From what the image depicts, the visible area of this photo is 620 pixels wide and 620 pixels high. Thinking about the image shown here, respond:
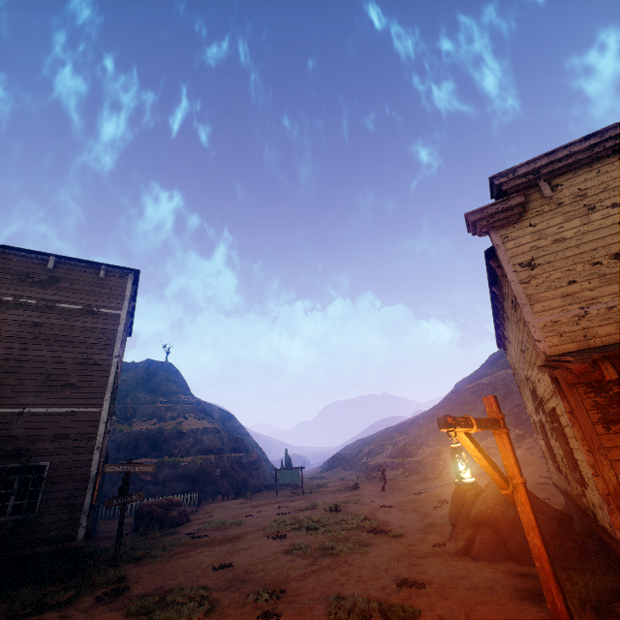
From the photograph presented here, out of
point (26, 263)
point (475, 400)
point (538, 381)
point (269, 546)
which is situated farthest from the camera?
point (475, 400)

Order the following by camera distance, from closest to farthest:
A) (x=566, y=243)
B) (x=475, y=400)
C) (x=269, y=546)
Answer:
(x=566, y=243) → (x=269, y=546) → (x=475, y=400)

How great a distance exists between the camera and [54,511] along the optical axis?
982 centimetres

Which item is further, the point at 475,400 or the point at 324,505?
the point at 475,400

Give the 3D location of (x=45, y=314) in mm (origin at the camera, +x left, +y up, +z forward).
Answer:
(10163, -167, 11891)

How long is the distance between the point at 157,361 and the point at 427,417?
47005 mm

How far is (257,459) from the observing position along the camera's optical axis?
34844mm

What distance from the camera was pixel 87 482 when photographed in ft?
34.4

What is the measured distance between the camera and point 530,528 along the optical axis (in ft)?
13.0

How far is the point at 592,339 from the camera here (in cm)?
617

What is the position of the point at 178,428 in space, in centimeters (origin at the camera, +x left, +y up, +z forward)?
(1444, -1305, 3409)

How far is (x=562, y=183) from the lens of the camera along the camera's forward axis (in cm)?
743

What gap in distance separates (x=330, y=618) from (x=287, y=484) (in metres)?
33.4

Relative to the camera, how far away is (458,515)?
9.93 m

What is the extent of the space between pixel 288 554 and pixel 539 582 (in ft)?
23.4

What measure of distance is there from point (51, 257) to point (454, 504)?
58.1 feet

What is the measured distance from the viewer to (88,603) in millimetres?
7648

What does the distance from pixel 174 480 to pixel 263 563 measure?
20.2 metres

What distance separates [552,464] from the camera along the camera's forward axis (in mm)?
10648

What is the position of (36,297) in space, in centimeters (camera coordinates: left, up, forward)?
(1057, 47, 1198)

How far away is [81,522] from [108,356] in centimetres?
558

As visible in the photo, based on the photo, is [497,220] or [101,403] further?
[101,403]

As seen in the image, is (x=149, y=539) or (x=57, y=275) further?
(x=149, y=539)
